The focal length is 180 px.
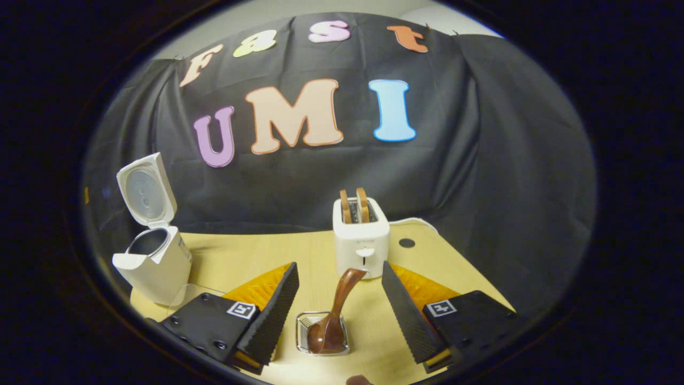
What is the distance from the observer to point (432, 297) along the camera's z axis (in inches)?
3.10

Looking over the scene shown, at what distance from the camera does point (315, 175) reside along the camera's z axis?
66.1cm

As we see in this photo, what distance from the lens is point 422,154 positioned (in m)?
0.613

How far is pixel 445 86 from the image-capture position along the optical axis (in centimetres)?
53.1

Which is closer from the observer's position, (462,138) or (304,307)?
(304,307)

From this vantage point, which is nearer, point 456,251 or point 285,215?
point 456,251

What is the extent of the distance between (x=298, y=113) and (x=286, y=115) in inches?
2.05

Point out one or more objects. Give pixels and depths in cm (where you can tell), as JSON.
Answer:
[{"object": "wooden spoon", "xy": [334, 312], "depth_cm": 18.1}, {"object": "chopstick holder", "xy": [304, 330]}]

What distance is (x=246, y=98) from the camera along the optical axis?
0.526 metres

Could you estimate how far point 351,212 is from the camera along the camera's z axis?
1.541 ft

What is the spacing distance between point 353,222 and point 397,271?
30.6 centimetres

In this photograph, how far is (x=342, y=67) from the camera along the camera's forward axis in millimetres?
533

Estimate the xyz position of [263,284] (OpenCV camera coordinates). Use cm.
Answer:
(-5.6, 7.1, 9.7)

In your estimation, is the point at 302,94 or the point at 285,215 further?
the point at 285,215

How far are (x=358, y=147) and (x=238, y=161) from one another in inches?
19.73

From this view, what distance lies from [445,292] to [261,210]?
0.748 meters

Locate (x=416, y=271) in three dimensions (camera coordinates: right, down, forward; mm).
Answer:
(201, 230, 391)

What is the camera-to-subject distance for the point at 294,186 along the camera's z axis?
2.205 feet
